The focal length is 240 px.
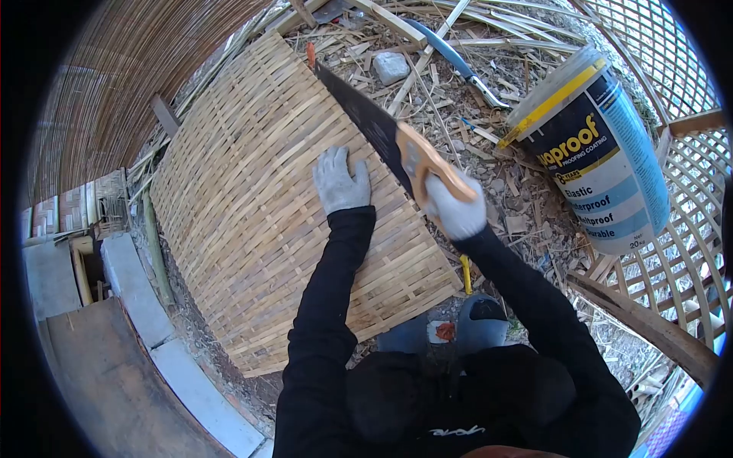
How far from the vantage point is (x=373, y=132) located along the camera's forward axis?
0.449 m

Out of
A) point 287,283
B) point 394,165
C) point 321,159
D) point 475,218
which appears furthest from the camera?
point 287,283

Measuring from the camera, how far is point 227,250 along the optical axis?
61.7cm

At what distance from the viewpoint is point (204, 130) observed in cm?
58.2

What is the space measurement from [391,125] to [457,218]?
0.651 ft

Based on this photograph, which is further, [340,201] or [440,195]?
[340,201]

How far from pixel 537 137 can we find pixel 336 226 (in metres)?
0.434

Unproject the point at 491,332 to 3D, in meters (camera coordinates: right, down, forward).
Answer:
(0.267, 0.258, 0.485)

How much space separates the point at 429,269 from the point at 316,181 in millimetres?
310

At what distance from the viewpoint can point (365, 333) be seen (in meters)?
0.534

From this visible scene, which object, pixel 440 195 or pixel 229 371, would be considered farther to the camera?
pixel 229 371

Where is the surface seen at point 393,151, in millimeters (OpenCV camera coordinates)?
(21, -139, 417)

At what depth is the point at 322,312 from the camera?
0.327m

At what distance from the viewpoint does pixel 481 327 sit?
19.77 inches

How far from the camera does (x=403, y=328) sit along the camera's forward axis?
20.70 inches

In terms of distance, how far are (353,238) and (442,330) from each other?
1.107 feet

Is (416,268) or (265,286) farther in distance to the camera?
(265,286)

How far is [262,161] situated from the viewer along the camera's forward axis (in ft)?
1.795

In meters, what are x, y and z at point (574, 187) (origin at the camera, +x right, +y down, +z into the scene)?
(0.377, -0.078, 0.341)

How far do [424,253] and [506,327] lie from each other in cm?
30.5

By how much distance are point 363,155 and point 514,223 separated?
1.262 ft

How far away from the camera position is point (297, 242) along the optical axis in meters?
0.545

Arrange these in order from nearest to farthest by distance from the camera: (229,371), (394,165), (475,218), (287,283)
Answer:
(475,218) → (394,165) → (287,283) → (229,371)
